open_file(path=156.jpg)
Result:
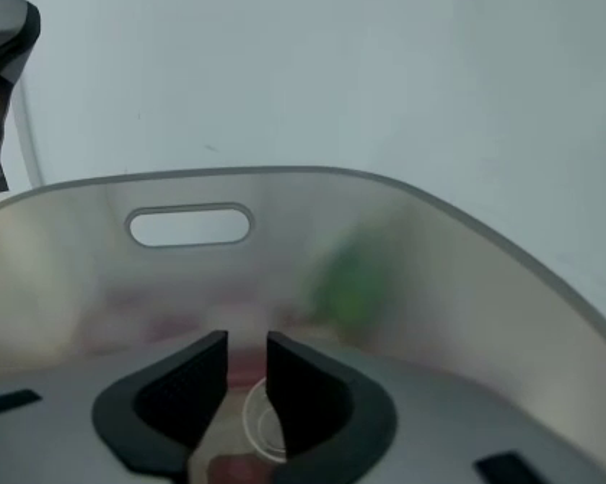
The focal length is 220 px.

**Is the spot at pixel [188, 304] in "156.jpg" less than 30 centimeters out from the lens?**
yes

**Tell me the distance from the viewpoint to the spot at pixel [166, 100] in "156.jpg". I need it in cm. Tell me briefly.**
About 36.1 centimeters from the camera.

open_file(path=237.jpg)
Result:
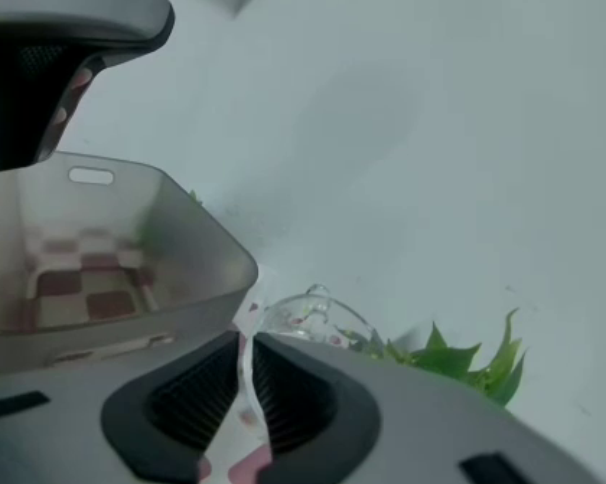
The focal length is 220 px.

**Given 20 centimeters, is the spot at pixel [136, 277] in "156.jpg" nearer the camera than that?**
yes

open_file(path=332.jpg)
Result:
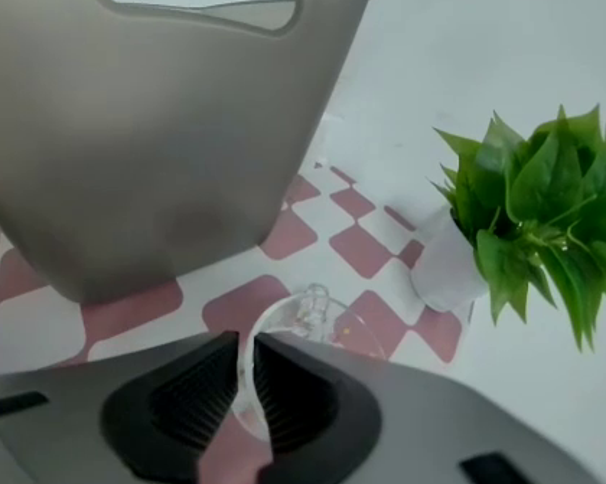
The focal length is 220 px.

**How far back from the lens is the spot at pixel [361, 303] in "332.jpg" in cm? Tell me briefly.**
It's 25.0 centimeters away.

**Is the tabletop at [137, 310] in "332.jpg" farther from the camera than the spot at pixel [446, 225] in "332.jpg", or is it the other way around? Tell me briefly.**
The spot at pixel [446, 225] in "332.jpg" is more distant.

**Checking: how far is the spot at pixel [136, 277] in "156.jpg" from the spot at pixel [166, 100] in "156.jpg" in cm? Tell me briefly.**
Close to 45.0 centimeters.

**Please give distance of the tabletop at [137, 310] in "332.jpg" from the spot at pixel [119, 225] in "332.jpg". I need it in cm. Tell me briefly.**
Straight line: 9.3 centimeters.

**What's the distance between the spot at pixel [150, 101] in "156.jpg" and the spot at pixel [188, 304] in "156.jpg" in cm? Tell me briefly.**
Close to 47.8 centimeters.

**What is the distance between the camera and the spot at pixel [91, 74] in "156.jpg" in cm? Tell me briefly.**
Approximately 25.5 centimeters.

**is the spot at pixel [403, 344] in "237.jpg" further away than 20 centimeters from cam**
yes

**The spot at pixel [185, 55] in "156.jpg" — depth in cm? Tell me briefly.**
Looks like 32.6 centimeters.

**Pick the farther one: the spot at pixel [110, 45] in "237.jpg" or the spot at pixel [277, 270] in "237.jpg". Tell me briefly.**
The spot at pixel [277, 270] in "237.jpg" is farther.

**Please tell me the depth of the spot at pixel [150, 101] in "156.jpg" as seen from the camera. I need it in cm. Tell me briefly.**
34.9 centimeters from the camera.

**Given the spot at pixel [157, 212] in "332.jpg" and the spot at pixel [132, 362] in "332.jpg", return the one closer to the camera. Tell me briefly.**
The spot at pixel [132, 362] in "332.jpg" is nearer the lens.

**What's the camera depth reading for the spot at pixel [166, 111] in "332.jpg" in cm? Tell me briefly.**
The depth is 6.9 centimeters.

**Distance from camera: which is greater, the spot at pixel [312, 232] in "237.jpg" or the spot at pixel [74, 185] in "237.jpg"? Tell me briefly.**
The spot at pixel [312, 232] in "237.jpg", by depth.

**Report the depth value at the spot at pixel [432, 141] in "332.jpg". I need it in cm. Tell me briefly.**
It's roughly 34.7 centimeters from the lens.

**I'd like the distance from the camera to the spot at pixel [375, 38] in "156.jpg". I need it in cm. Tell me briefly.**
I'd say 39.0 centimeters.

